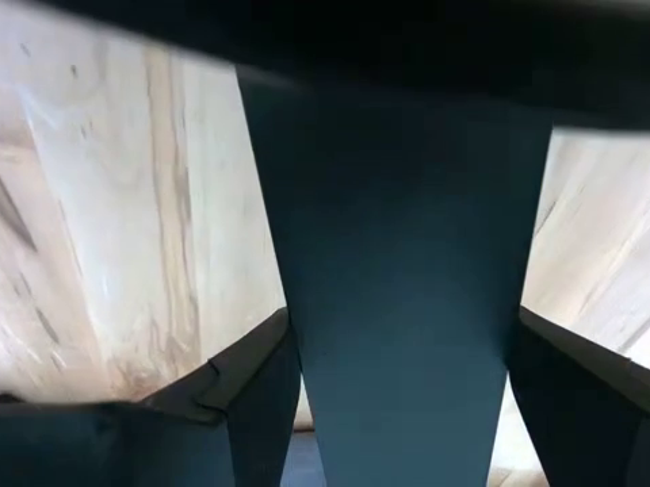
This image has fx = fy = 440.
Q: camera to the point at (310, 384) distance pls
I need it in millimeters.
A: 101 mm
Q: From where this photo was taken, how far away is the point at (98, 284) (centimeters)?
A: 16.4 cm
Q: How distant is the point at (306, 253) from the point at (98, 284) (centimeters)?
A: 11.3 cm
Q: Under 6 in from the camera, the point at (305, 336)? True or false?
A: True
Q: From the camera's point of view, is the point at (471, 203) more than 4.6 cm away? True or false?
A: True
